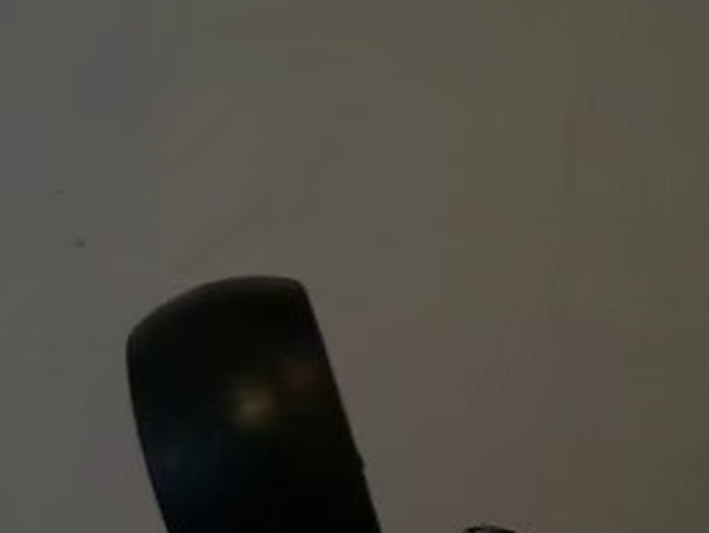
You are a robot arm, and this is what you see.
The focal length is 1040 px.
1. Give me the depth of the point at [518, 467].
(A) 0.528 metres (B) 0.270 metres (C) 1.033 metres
A
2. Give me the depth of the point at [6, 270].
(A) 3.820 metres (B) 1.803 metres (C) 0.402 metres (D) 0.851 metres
C
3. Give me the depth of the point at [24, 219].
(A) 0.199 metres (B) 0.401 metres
B
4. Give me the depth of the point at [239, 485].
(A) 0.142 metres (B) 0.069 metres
B
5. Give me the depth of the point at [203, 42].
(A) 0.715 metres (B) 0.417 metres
B
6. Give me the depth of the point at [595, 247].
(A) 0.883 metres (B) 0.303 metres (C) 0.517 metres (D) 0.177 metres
C
